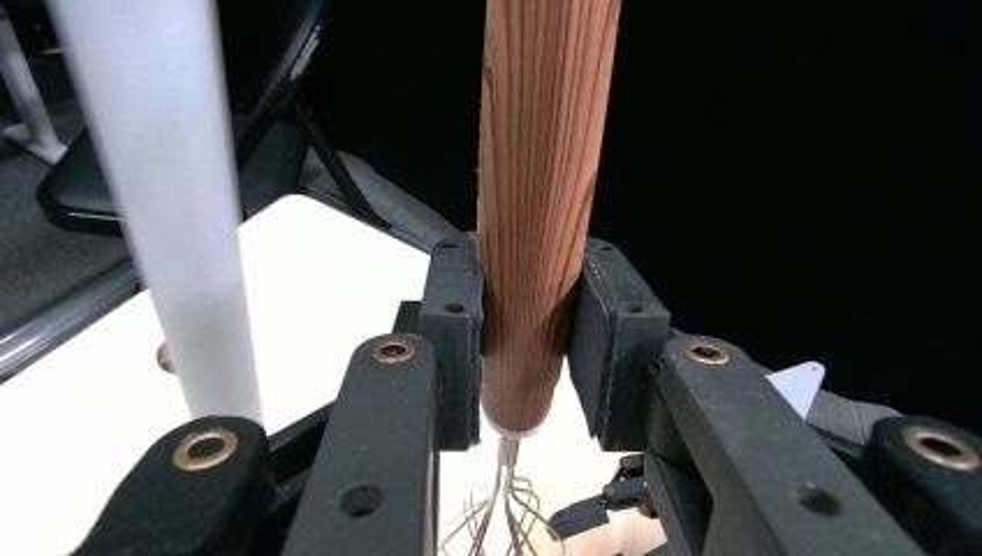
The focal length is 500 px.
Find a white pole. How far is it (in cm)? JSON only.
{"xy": [174, 209], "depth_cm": 8.7}
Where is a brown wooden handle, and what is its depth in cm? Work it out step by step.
Location: (545, 188)
Edges: (478, 205), (588, 220)
Size in pixels = √((588 - 478)² + (220 - 205)²) = 111 px
True size ≈ 2.0 cm
Depth = focal length × true size / size in pixels = 500 × 2.0 / 111 = 9.0 cm
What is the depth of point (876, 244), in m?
0.99
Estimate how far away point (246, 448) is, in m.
0.06
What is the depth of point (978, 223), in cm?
88.8
